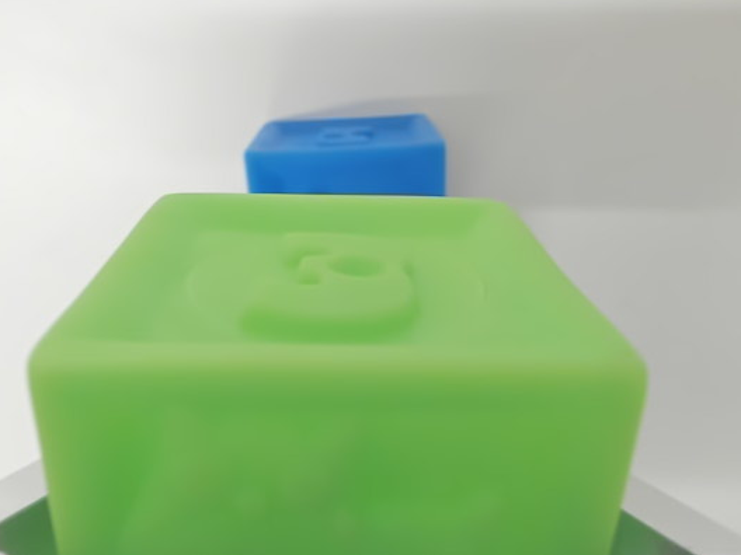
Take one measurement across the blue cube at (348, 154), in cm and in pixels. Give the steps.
Physical span: about 5.3 cm
Edges: (246, 154), (444, 154)
Apparent span = 444 - 246 = 198 px
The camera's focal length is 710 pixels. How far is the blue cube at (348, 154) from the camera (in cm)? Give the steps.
Distance from the camera = focal length * physical span / apparent span = 710 * 5.3 / 198 = 19.0 cm
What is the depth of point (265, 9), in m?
0.228
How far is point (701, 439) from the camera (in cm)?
27.1
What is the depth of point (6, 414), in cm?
26.9
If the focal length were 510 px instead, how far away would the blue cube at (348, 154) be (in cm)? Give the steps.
Distance from the camera = focal length * physical span / apparent span = 510 * 5.3 / 198 = 13.7 cm
